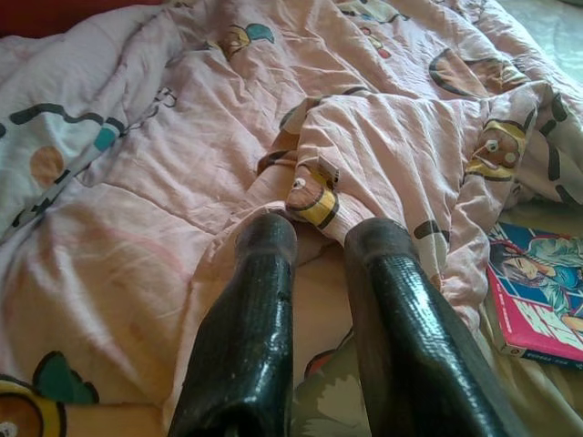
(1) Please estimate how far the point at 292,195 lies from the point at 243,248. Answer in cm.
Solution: 18.1 cm
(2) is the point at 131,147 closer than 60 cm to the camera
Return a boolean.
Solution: true
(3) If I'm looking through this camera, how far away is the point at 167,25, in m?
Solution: 0.536 m
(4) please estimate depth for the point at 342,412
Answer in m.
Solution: 0.290 m
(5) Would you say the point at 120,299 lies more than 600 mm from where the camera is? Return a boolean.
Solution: false
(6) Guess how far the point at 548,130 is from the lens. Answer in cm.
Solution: 40.7 cm
